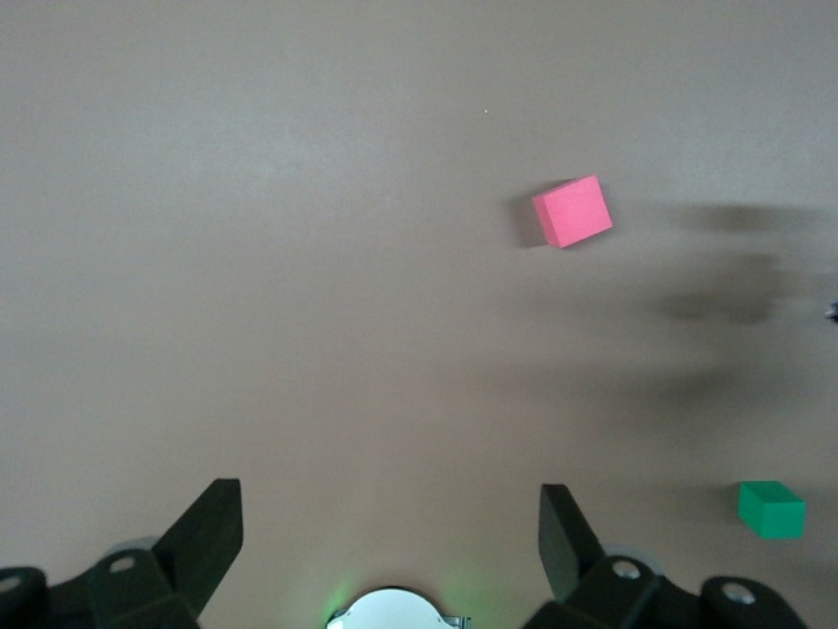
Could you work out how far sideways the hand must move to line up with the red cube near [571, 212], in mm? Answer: From here, 168 millimeters to the right.
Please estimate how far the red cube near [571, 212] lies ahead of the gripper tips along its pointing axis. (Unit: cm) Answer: That'd be 39.0 centimeters.
